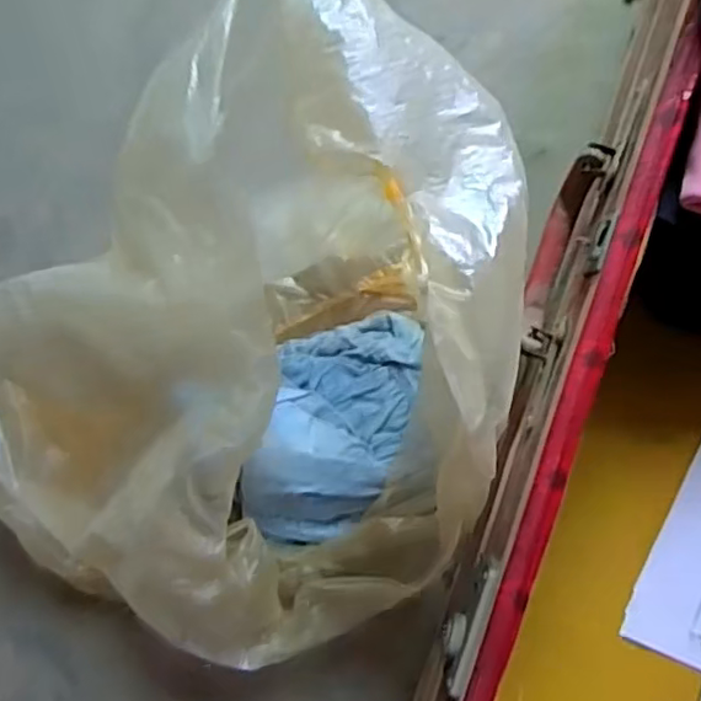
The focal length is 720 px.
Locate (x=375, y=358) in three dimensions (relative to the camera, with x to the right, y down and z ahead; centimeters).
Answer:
(1.8, 0.6, 51.8)

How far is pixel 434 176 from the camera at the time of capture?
0.334 meters

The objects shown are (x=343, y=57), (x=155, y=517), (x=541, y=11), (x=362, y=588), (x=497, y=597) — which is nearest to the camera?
(x=343, y=57)

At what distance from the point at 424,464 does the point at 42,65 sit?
443 millimetres

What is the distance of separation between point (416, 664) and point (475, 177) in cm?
35.6

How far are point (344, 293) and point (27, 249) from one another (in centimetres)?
25.2

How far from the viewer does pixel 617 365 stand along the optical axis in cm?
51.7

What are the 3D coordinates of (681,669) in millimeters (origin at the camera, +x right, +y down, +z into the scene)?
(238, 230, 505)

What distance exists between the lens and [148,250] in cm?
40.3

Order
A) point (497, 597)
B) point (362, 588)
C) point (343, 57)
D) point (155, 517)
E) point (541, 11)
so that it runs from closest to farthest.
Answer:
point (343, 57) → point (497, 597) → point (155, 517) → point (362, 588) → point (541, 11)

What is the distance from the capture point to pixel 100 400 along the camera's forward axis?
50.9 cm

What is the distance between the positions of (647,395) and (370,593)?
9.53 inches

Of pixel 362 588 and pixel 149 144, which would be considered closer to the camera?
pixel 149 144

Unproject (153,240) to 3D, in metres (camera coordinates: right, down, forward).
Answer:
(-0.109, -0.060, 0.400)

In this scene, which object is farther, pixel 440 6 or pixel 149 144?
pixel 440 6

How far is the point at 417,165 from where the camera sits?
0.330m

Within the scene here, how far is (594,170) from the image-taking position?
0.436 metres

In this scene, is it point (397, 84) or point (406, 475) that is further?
point (406, 475)

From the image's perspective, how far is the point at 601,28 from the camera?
54.5cm

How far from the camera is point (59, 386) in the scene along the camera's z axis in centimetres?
50.7

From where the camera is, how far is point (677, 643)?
1.635 feet

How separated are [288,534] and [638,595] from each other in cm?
25.6

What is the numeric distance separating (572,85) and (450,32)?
100 mm
